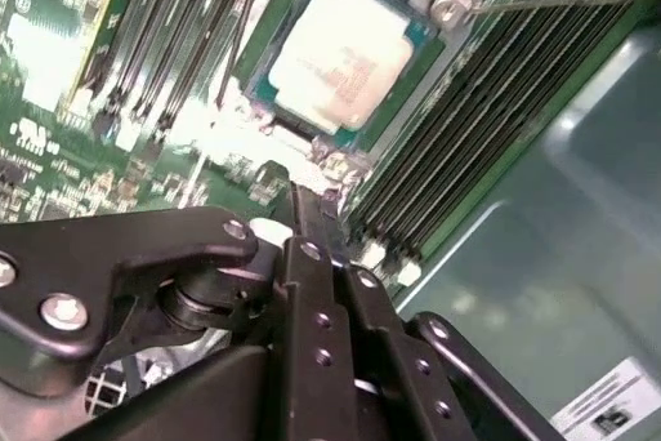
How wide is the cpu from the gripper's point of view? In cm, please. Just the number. 4.3
